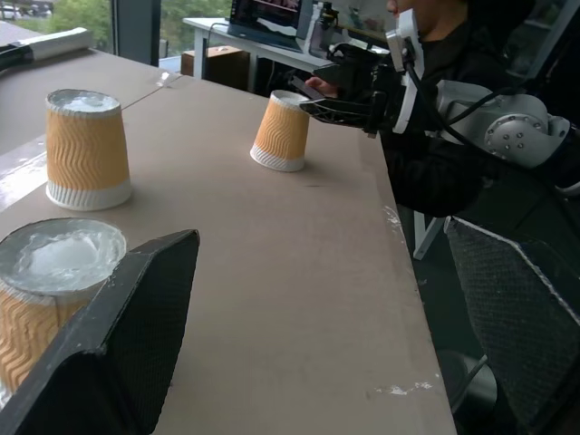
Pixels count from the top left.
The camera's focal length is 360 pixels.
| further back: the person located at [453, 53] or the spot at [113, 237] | The person located at [453, 53]. |
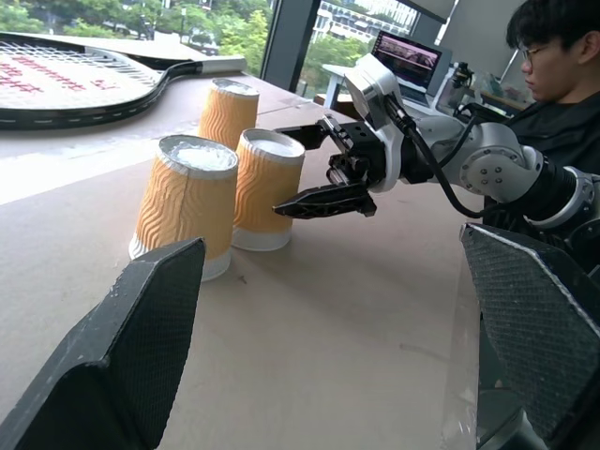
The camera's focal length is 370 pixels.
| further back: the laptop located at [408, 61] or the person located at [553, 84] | The laptop. |
